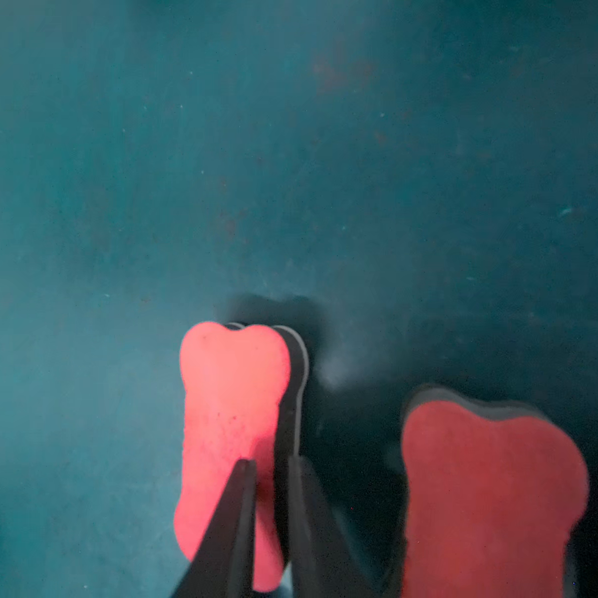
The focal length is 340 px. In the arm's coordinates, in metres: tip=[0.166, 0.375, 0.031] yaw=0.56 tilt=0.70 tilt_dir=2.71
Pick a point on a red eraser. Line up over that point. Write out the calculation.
Red eraser: pixel (229, 414)
Spot straight below the gripper: (274, 488)
Gap right in the image ≈ -0.012 m
Gap up in the image ≈ 0.019 m
Image right, in the arm's axes = (cos(yaw), sin(yaw)) = (cos(0.56), sin(0.56)) = (0.847, 0.531)
Image up, in the arm's axes = (-sin(yaw), cos(yaw)) = (-0.531, 0.847)
Move = gap right · image right + gap up · image up = -0.012 · (0.847, 0.531) + 0.019 · (-0.531, 0.847) = (-0.020, 0.010) m
Target = tip + move = (0.166, 0.375) + (-0.020, 0.010) = (0.146, 0.385) m
Length of the move = √((-0.020)² + 0.010²) = 0.022 m
Already lined up (within 0.02 m)? 0.022 ≥ 0.02, so no
